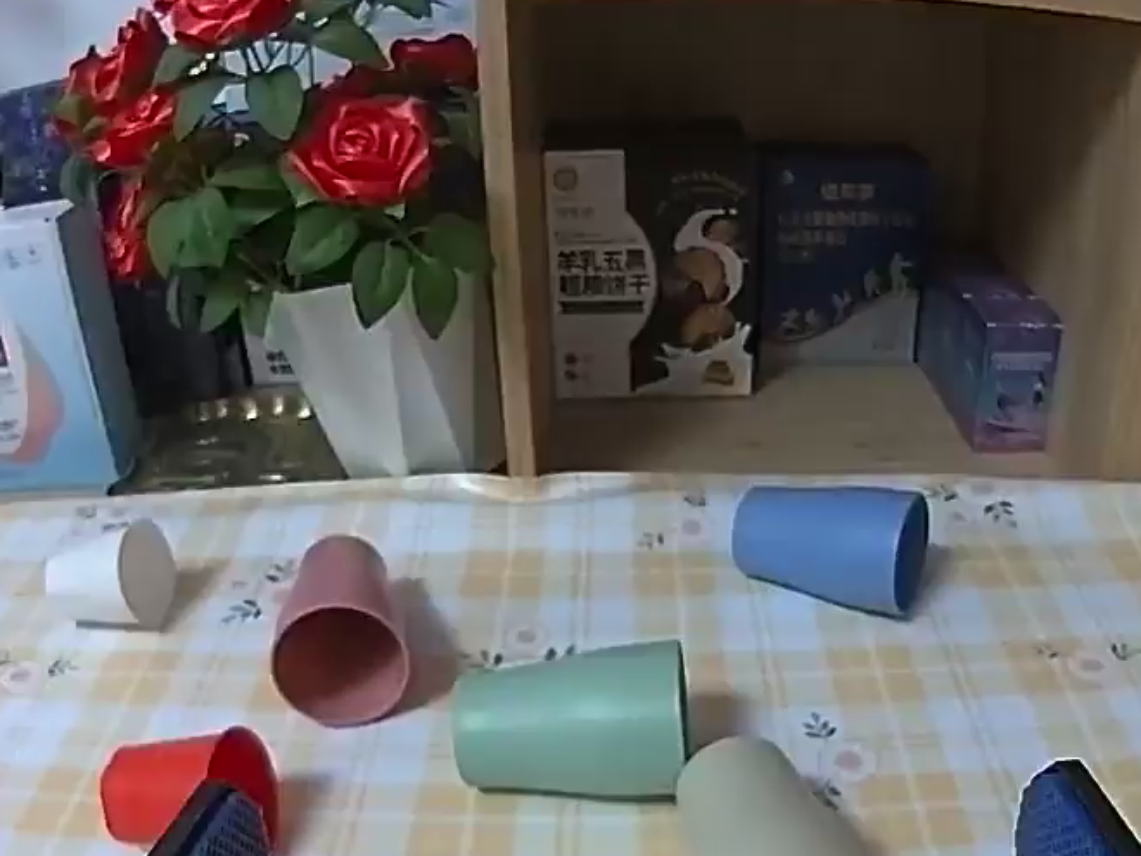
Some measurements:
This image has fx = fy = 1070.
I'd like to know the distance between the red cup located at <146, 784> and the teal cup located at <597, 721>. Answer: 8.1 inches
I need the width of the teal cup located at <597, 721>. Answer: 2.5 inches
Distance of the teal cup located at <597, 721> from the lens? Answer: 18.2 inches
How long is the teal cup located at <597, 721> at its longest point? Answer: 4.2 inches
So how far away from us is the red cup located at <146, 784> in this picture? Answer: 16.9 inches
